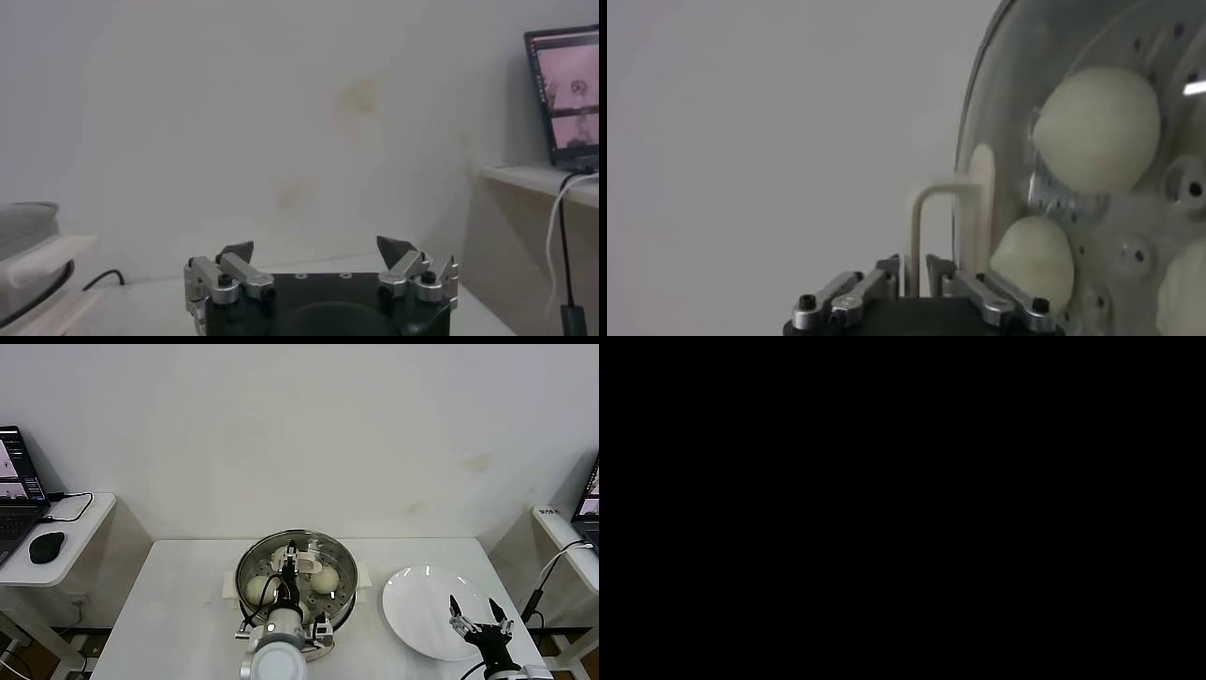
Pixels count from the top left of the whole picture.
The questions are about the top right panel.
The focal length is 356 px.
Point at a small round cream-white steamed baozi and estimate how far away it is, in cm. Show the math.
Pixel: (1095, 129)
Edges: (1081, 192), (1113, 67)
Size in pixels = √((1113 − 1081)² + (192 − 67)²) = 129 px
Actual size ≈ 6.9 cm
Distance = focal length × actual size ÷ size in pixels = 356 × 6.9 ÷ 129 = 19.0 cm
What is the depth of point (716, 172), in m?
0.47
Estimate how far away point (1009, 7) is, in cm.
20.3
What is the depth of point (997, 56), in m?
0.23
